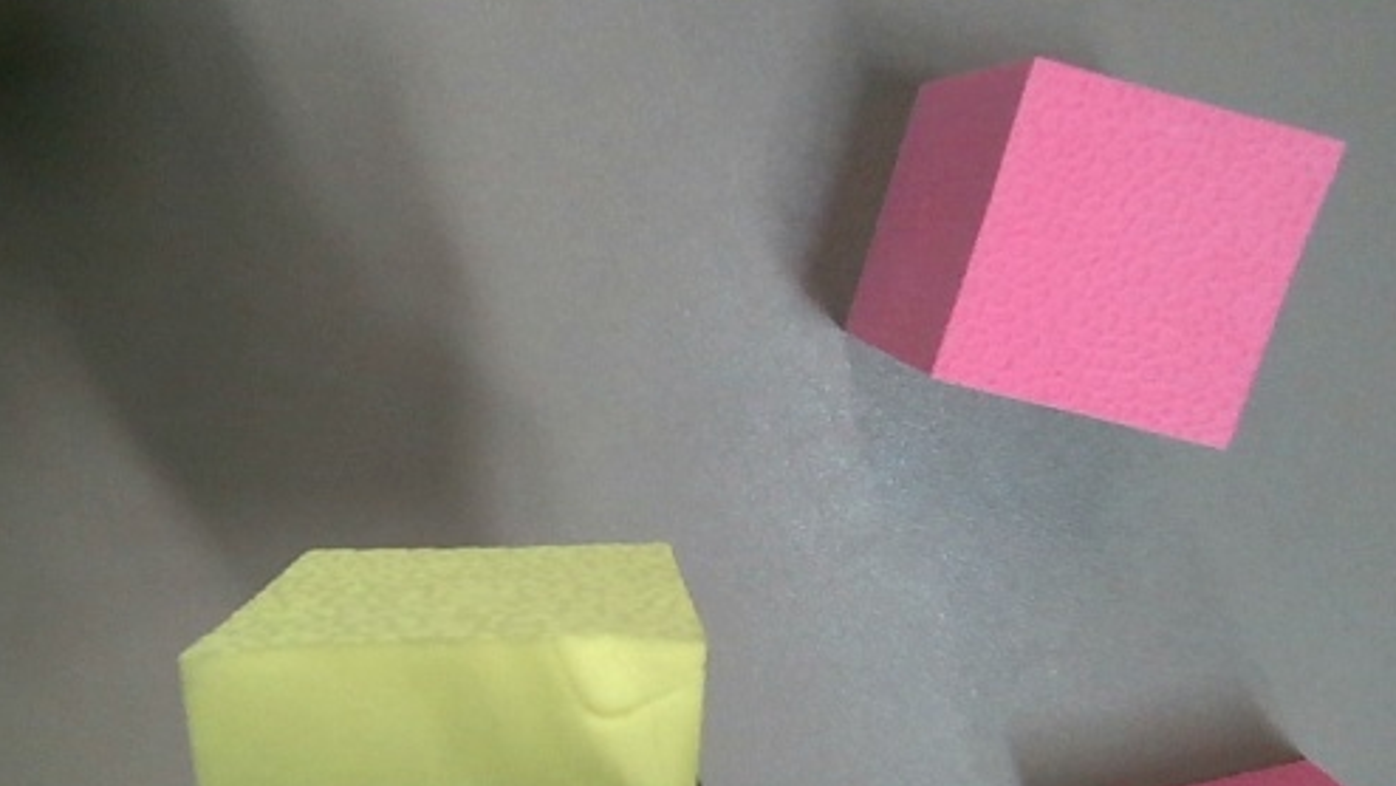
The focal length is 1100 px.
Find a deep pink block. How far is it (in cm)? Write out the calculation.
Pixel: (1086, 247)
Endpoints: (889, 190), (1281, 298)
Apparent size = √((1281 − 889)² + (298 − 190)²) = 407 px
Physical size ≈ 7.9 cm
Distance from the camera = focal length × physical size / apparent size = 1100 × 7.9 / 407 = 21.4 cm
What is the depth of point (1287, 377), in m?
0.259
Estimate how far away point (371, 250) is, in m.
0.253
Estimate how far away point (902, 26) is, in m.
0.244
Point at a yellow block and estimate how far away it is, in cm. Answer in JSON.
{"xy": [445, 742], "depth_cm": 12.3}
